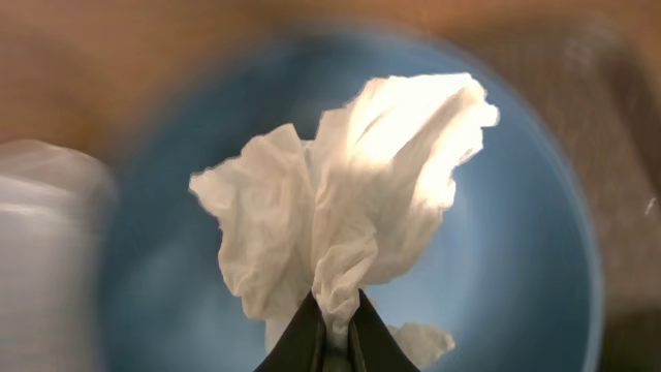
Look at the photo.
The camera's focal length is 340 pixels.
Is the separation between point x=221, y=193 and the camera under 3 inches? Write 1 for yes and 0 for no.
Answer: 0
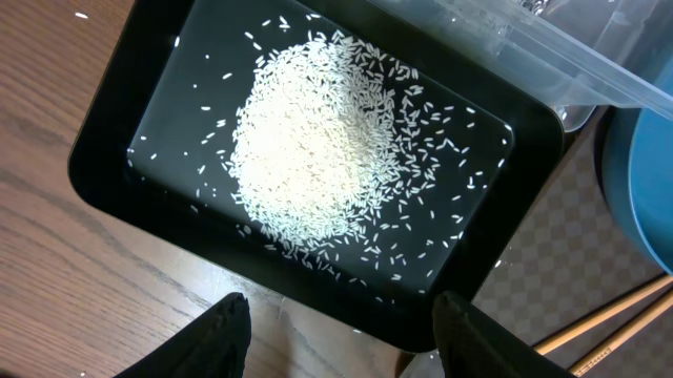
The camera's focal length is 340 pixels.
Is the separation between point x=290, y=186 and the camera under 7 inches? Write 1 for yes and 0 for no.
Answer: 0
